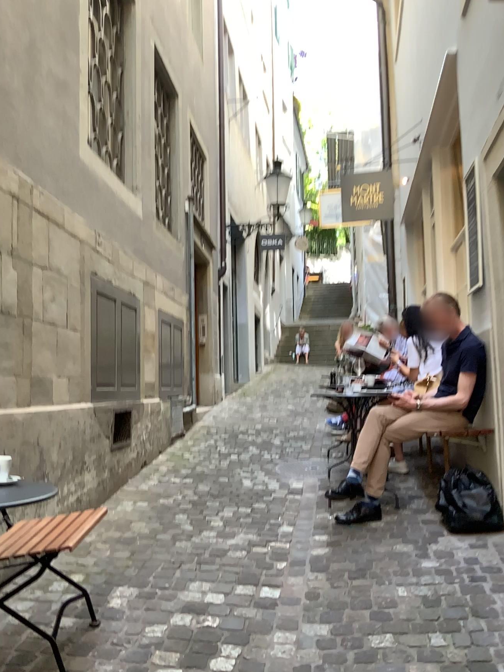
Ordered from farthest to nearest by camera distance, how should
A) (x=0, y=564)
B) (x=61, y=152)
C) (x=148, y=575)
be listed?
(x=61, y=152) → (x=148, y=575) → (x=0, y=564)

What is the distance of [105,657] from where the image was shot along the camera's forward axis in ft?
7.41

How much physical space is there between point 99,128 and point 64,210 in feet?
3.86

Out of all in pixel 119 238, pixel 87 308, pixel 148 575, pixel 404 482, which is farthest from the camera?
pixel 119 238

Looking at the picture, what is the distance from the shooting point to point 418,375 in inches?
187

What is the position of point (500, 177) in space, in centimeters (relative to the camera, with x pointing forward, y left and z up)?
(343, -137, 87)

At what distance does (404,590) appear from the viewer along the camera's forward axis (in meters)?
2.73

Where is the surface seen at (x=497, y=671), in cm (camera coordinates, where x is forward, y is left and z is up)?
(207, -82, -113)

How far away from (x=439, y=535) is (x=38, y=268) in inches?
103

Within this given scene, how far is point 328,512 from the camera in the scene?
3.87 m

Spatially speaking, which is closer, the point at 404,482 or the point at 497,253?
the point at 497,253

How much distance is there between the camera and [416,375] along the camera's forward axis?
480 centimetres

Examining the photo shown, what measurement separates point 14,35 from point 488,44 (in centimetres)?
251

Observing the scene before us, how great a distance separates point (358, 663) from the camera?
2198 mm

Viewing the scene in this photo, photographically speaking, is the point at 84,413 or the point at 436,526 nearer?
the point at 436,526

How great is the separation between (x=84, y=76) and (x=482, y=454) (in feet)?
11.7

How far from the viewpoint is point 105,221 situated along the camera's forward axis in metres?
4.55

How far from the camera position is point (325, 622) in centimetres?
251

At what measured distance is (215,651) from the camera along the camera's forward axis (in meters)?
2.31

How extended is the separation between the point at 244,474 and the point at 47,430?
6.52 ft

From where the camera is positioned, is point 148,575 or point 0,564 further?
point 148,575

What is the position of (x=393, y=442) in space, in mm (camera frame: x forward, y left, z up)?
(3767, -858, -648)

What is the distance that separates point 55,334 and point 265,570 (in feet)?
5.72
